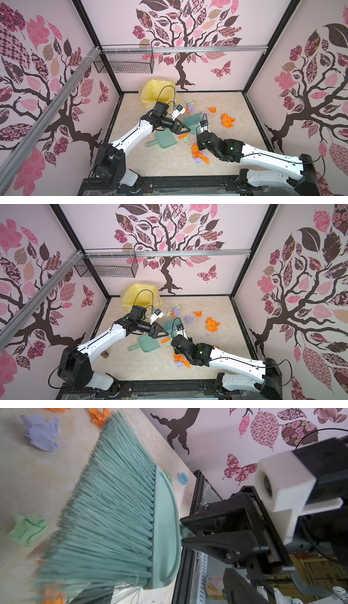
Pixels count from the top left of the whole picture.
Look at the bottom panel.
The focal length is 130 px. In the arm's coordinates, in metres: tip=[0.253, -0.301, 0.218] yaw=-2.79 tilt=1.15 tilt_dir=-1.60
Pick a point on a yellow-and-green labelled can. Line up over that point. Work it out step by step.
Yellow-and-green labelled can: pixel (213, 586)
Going straight down, the gripper lands at: (159, 579)
Gap right in the picture ≈ 0.335 m
Gap up in the picture ≈ -0.004 m
Picture right, in the arm's axes = (cos(yaw), sin(yaw)) = (cos(-2.79), sin(-2.79)) = (-0.939, -0.344)
Picture up, in the arm's axes = (-sin(yaw), cos(yaw)) = (0.344, -0.939)
Move = gap right × picture right + gap up × picture up = 0.335 × (-0.939, -0.344) + (-0.004) × (0.344, -0.939) = (-0.316, -0.111) m
New position = tip + move = (0.253, -0.301) + (-0.316, -0.111) = (-0.063, -0.412) m
Length of the move = √((-0.316)² + (-0.111)²) = 0.335 m
Lined up to begin with (within 0.02 m)? 0.335 ≥ 0.02, so no
